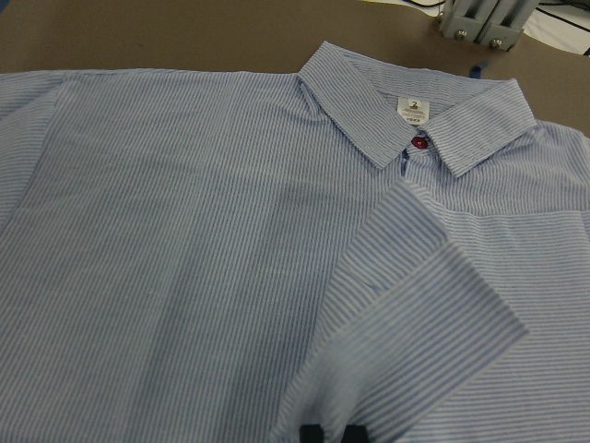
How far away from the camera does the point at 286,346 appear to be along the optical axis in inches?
9.61

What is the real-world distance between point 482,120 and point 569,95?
0.102 metres

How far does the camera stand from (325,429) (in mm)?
157

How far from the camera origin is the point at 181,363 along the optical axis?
234mm

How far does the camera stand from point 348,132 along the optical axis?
31.8 cm

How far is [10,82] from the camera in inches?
12.16

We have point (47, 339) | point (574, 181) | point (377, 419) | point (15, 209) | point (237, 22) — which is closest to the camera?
point (377, 419)

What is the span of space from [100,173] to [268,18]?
0.203 m

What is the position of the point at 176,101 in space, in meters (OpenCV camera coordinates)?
(-0.090, -0.089, 0.320)

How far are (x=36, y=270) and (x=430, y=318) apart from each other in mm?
220

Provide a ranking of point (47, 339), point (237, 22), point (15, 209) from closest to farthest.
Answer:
point (47, 339) → point (15, 209) → point (237, 22)

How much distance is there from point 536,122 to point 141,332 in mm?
328

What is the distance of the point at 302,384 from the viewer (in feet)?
0.530

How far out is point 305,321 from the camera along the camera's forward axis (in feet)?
0.827

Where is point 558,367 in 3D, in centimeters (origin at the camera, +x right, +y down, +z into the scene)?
(15.9, 8.9, 25.7)

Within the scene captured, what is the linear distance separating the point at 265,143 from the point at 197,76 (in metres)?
0.081

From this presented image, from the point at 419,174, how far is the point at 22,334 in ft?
0.885

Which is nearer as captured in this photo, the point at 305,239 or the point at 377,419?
the point at 377,419

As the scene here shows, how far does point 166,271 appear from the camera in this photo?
0.256m

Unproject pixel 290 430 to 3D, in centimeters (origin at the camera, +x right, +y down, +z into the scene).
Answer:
(-0.2, 7.9, 15.9)

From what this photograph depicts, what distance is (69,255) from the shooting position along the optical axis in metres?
0.255

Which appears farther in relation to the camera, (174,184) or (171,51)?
(171,51)

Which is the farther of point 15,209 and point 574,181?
point 574,181
